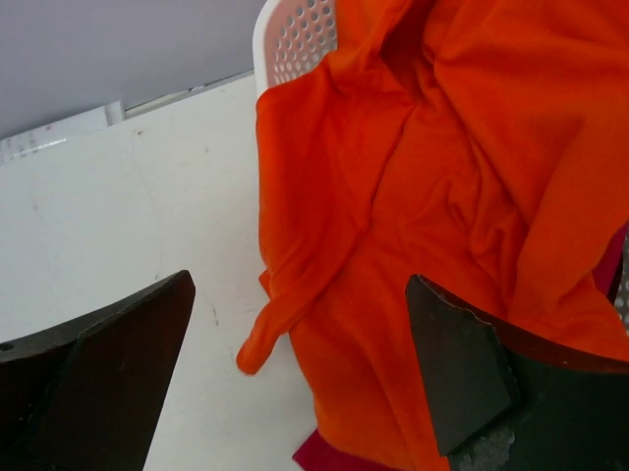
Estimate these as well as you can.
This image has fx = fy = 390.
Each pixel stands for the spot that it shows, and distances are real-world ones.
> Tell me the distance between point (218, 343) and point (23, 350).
about 10.2 inches
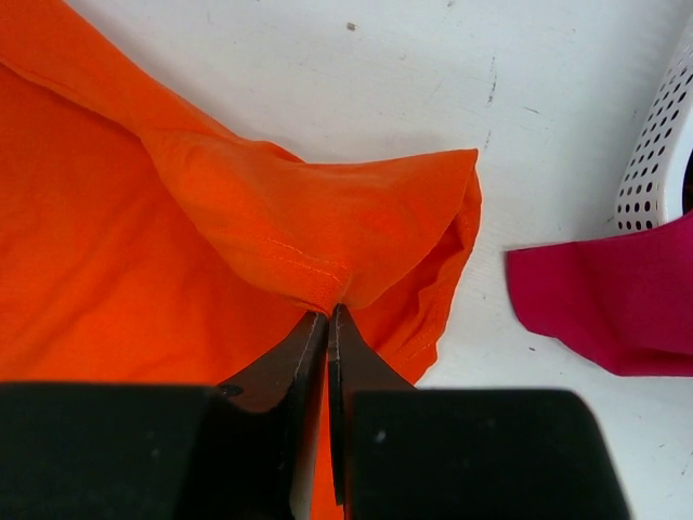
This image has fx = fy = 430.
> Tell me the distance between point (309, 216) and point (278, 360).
about 4.0 inches
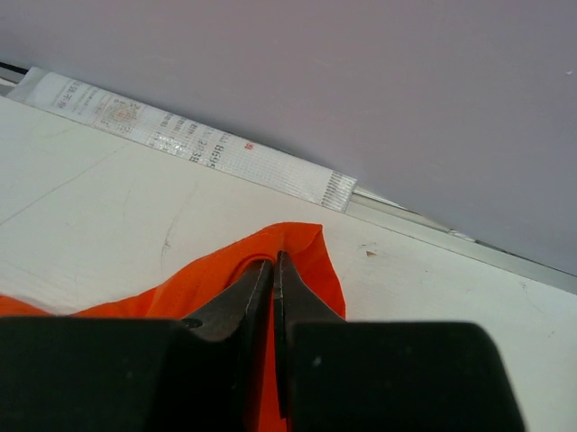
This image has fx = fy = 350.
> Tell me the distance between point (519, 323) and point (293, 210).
about 6.1 inches
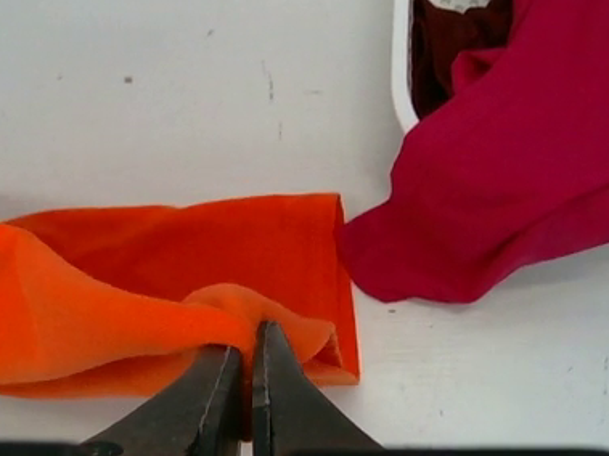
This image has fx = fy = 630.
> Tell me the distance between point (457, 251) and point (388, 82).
about 6.0 inches
